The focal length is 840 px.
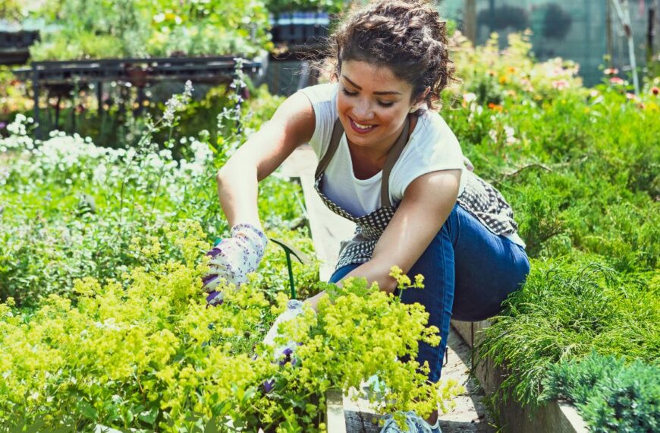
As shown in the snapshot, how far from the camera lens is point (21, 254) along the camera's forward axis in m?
3.27

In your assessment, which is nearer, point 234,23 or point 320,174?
point 320,174

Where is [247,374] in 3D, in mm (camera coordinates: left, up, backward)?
(156, -299, -1586)

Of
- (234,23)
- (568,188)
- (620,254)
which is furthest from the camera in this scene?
(234,23)

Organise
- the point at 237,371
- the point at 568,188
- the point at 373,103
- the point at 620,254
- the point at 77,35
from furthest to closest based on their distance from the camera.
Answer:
the point at 77,35 → the point at 568,188 → the point at 620,254 → the point at 373,103 → the point at 237,371

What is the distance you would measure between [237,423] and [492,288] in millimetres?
1166

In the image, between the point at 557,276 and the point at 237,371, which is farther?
the point at 557,276

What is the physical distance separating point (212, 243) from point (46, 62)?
3434mm

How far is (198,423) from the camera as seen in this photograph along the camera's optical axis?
61.8 inches

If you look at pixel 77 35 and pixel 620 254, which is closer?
pixel 620 254

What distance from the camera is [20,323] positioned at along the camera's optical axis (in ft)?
8.25

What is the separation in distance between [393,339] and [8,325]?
2.77ft

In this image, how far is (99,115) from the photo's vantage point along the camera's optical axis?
22.6ft

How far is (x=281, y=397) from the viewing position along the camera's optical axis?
1.75m

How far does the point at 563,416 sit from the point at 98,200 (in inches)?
117

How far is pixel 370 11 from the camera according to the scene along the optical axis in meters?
2.26

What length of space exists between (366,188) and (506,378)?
2.36 ft

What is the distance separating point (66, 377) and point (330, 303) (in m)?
0.57

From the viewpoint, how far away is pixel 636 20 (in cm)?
1048

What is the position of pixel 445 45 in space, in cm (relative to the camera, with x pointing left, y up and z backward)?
(-32, 47, -231)

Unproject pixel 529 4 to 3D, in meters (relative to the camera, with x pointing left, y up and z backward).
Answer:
(-2.51, 2.65, -10.48)

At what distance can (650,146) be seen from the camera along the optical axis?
412 centimetres

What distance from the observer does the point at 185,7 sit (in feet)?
25.3
